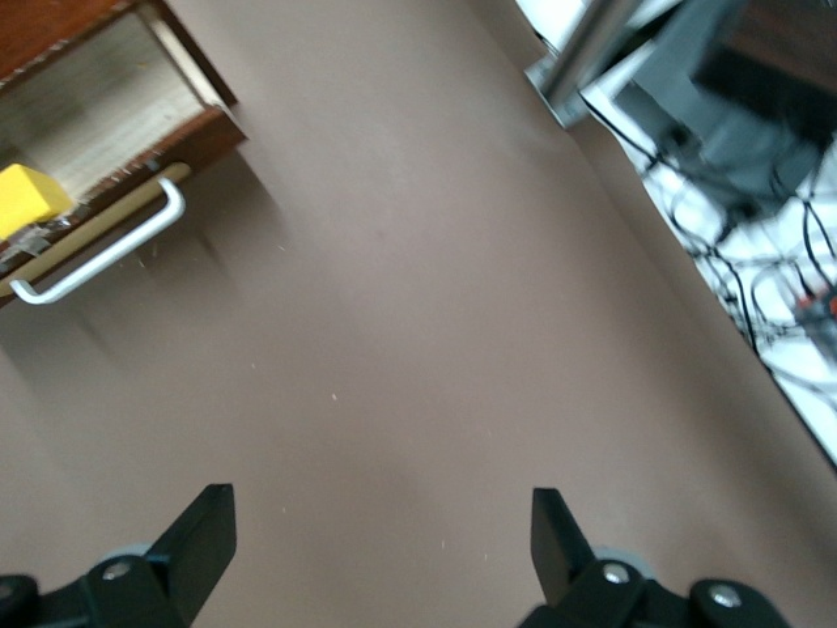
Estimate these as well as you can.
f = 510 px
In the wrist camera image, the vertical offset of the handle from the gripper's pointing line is 4.5 inches up.
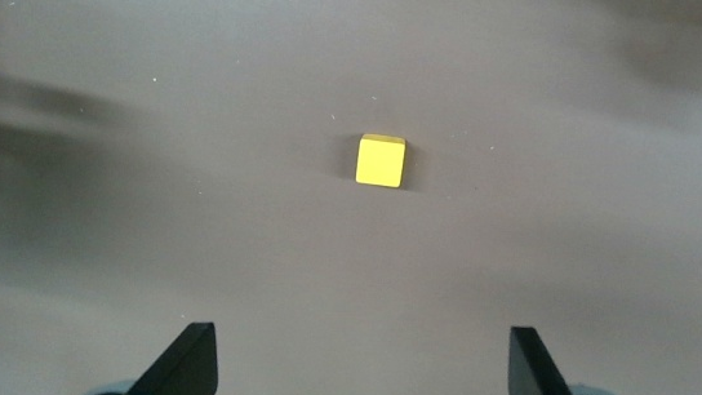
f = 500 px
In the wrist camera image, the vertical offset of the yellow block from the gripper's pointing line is 0.7 inches up.
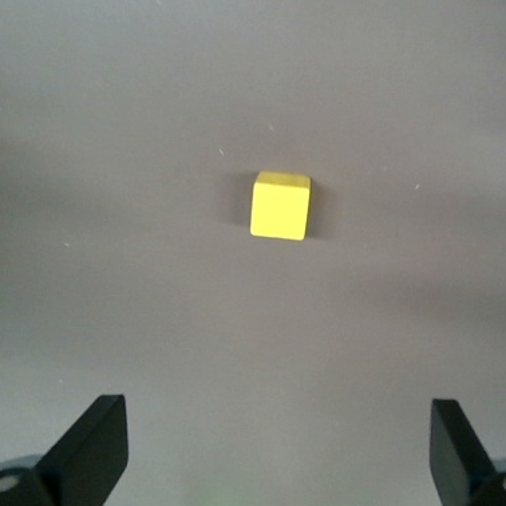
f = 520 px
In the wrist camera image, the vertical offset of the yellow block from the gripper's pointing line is 2.0 inches up.
